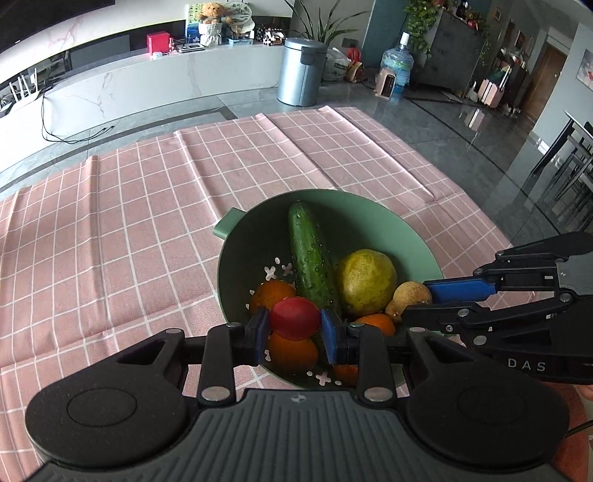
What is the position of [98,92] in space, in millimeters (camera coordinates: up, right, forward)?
(825, -1066, 1009)

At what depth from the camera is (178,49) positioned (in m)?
1.179

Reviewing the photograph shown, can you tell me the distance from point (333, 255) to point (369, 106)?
1.771m

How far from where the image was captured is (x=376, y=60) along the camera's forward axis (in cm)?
211.1

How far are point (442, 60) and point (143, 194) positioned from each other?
9.945 ft

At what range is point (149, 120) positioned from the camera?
1.213 metres

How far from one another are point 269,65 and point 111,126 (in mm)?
1037

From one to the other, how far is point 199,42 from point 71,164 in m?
1.032

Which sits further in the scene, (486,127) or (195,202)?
(486,127)

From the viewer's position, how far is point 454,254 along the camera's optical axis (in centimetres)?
36.5

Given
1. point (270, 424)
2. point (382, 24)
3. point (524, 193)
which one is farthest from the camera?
point (382, 24)

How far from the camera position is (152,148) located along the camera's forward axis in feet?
1.341

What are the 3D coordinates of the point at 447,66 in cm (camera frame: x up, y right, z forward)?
(193.6, 159.5, 215.9)

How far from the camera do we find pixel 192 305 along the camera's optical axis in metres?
0.259

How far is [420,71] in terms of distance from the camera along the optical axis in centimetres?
206.4

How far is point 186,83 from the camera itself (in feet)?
4.281

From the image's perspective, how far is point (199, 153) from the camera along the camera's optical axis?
0.414 meters

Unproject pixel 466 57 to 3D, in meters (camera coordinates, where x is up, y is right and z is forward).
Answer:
(2.180, 1.936, 2.162)

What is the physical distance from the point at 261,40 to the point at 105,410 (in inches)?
76.75

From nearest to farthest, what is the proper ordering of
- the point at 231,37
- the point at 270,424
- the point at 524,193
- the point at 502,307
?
the point at 270,424 → the point at 502,307 → the point at 231,37 → the point at 524,193

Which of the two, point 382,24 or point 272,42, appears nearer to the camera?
point 272,42

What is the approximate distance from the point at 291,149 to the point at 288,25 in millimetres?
1765

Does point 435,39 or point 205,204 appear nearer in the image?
point 205,204
